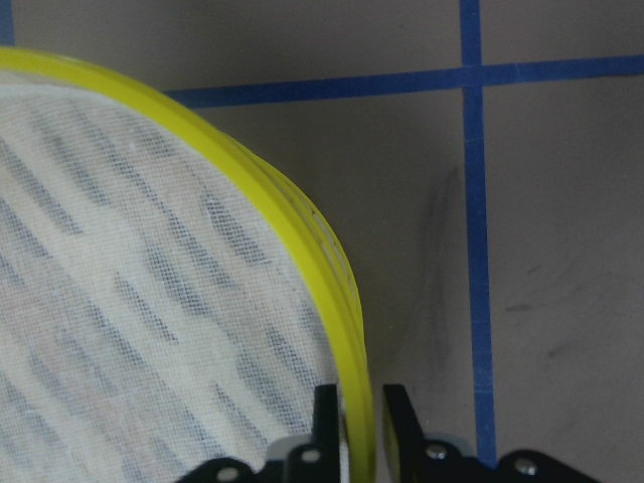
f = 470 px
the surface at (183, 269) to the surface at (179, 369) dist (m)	0.036
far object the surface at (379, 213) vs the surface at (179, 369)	surface at (379, 213)
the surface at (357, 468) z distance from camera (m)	0.127
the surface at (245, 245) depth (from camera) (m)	0.157
